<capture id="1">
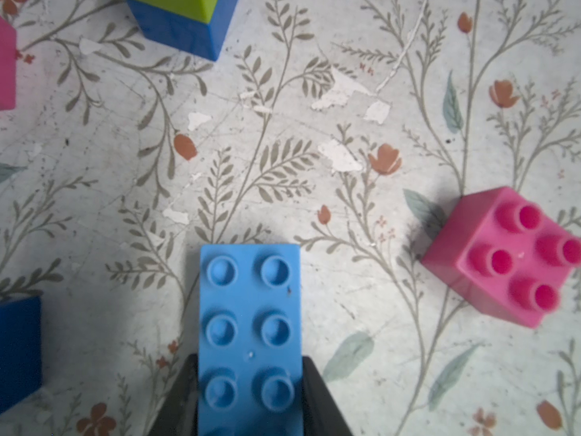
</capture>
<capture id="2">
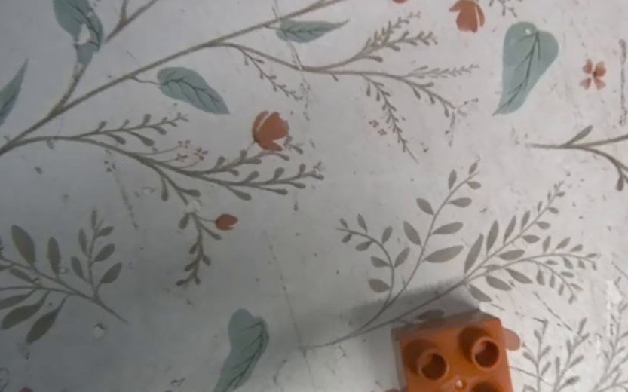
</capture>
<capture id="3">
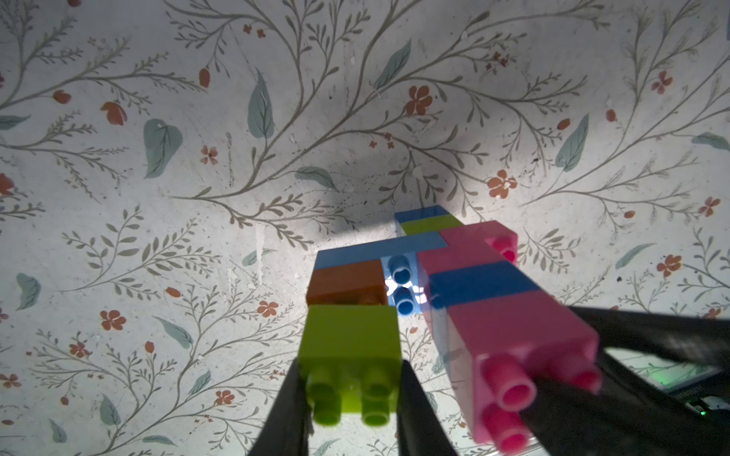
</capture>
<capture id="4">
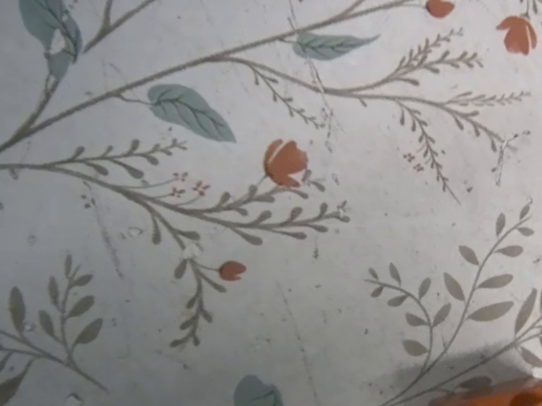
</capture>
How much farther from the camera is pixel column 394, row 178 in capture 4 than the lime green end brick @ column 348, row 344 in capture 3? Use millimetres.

79

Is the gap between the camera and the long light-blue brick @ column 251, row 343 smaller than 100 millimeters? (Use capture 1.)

Yes

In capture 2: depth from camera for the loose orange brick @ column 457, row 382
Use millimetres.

142

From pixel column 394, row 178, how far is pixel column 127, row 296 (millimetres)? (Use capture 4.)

74

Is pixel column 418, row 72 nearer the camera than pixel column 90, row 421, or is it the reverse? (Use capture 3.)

pixel column 418, row 72

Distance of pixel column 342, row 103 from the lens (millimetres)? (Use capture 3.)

146

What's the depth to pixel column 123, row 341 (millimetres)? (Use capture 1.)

93

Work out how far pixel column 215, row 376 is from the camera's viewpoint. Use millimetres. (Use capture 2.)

162

